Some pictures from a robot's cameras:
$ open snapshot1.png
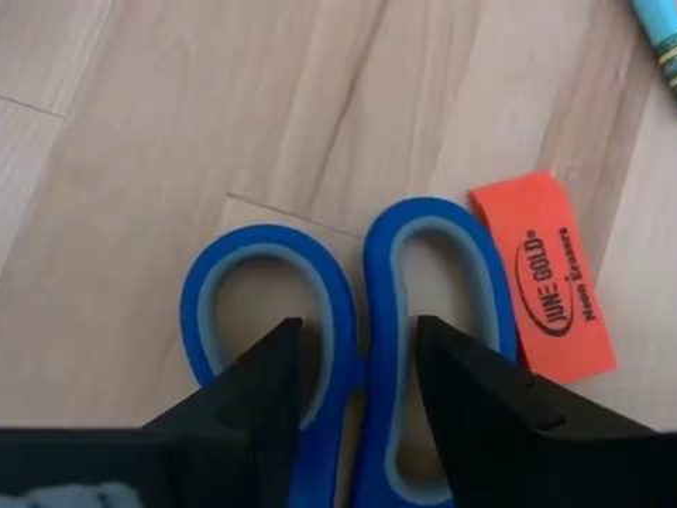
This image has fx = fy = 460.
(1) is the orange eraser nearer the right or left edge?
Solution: right
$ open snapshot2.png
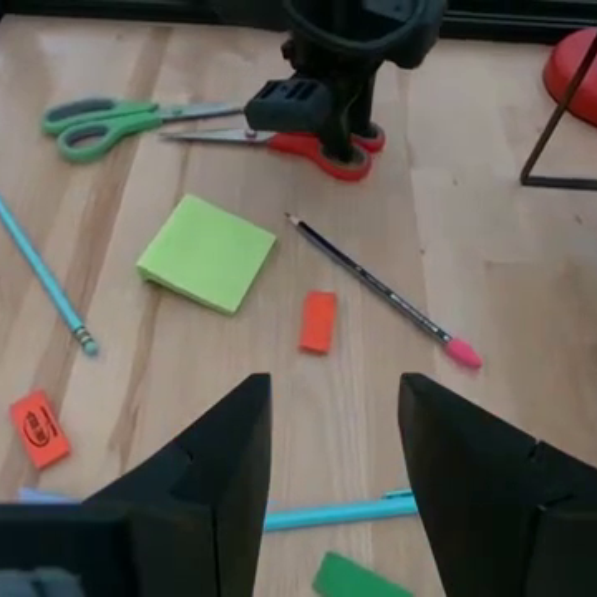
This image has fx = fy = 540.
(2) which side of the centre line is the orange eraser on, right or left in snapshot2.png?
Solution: left
